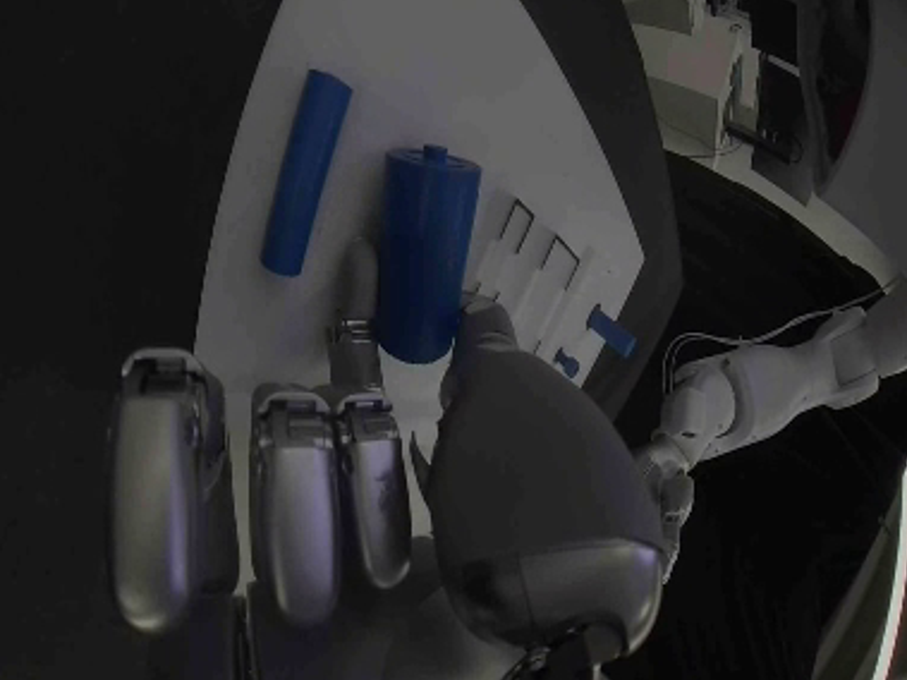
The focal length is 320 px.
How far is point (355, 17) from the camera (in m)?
0.08
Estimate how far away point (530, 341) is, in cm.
19.2
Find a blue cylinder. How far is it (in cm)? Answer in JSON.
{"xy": [429, 197], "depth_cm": 9.6}
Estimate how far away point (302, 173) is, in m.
0.09
